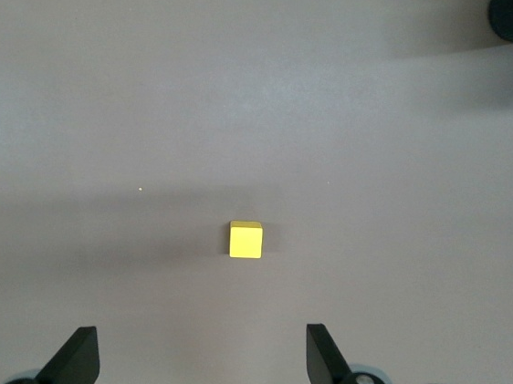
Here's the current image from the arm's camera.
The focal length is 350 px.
- With respect to the gripper, is the yellow block located on the left or on the right?
- right
- Along the approach vector, what's the offset from the TCP to the yellow block in centimetres? Round it.
- 38 centimetres
